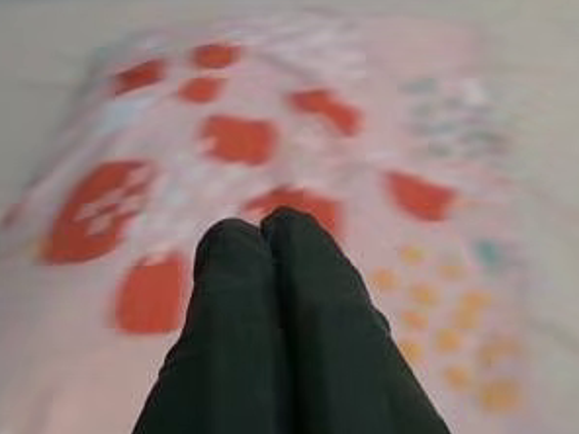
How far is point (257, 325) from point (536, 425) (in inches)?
15.95

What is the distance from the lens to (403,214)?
0.506 meters

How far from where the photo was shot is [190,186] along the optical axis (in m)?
0.490

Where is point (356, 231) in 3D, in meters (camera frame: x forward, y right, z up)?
(0.477, 0.038, -0.008)

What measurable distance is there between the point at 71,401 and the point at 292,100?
291 millimetres

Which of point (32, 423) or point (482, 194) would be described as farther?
point (482, 194)

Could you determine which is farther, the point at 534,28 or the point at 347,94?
the point at 534,28

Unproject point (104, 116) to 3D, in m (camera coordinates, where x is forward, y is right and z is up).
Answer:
(0.563, -0.134, 0.073)

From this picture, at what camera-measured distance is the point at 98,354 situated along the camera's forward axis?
1.296ft

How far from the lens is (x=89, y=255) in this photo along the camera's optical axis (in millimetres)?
446

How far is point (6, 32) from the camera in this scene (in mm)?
939

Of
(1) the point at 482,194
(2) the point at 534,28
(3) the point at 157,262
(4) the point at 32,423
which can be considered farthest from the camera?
(2) the point at 534,28

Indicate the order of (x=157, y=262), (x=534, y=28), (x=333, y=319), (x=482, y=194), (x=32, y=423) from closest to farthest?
(x=333, y=319)
(x=32, y=423)
(x=157, y=262)
(x=482, y=194)
(x=534, y=28)

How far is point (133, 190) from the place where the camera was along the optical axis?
0.487 meters

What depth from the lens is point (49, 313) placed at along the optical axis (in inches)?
16.44

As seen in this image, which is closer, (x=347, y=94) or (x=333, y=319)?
(x=333, y=319)

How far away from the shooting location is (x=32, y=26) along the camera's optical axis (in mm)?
946

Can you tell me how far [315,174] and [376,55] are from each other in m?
0.206

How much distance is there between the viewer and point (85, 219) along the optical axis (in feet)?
1.556

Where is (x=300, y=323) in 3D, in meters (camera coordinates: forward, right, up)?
(0.079, 0.001, -0.010)

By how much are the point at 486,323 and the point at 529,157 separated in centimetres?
36.3

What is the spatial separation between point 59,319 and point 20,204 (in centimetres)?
15.2

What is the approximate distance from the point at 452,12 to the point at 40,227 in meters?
0.683
